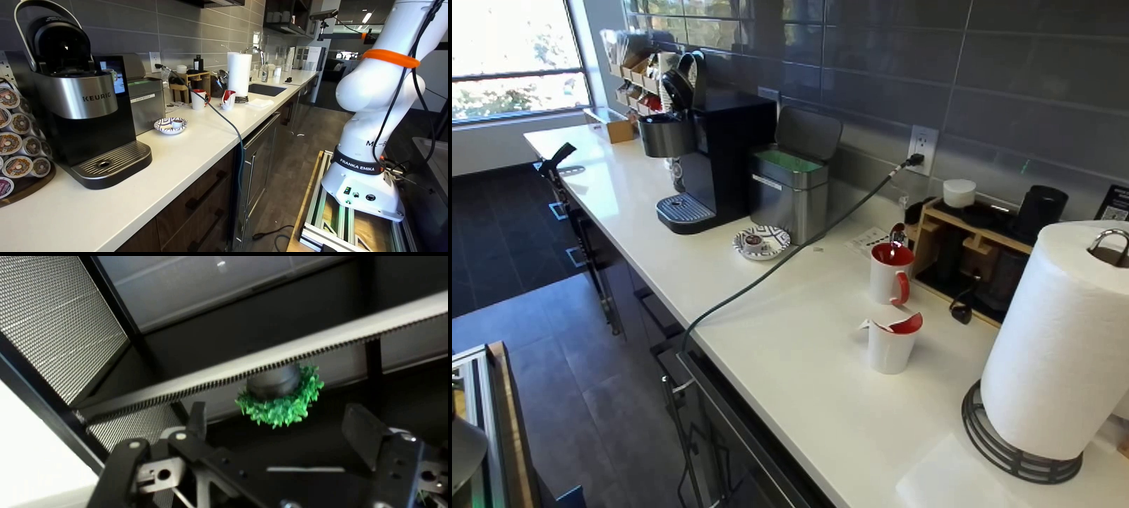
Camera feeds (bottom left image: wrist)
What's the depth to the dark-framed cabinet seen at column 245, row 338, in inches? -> 15.4 in
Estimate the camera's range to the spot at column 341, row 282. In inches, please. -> 17.3 in
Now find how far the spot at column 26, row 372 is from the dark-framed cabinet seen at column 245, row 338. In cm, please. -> 28.9 cm
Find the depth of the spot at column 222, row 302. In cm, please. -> 55.8 cm
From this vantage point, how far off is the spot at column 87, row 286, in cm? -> 51.7 cm
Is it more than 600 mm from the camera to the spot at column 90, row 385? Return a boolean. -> False
